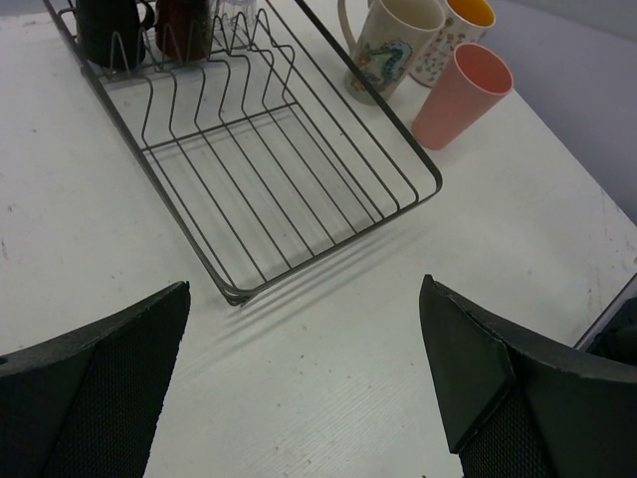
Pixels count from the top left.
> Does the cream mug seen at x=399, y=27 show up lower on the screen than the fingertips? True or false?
False
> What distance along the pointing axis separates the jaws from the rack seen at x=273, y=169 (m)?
0.298
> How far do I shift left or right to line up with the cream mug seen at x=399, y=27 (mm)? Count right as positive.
100
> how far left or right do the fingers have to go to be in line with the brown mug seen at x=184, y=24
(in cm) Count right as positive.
-14.7
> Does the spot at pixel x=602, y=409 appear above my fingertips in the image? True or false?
False
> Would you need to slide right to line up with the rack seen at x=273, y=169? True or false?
False
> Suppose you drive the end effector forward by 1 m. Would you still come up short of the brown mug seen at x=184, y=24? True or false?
False
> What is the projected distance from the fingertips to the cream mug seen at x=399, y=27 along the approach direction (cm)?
41.5
